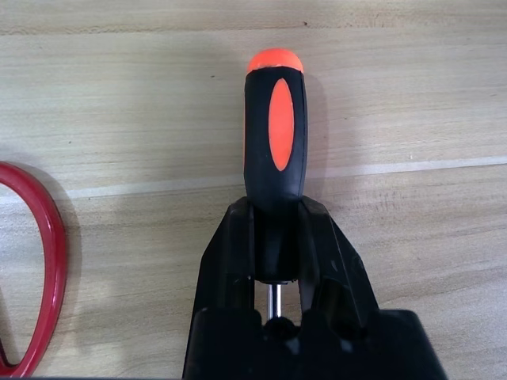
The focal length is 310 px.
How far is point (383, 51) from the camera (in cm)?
14.1
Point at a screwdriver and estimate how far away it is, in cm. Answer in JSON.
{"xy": [275, 130], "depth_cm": 10.5}
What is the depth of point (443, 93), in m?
0.14
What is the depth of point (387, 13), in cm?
14.4
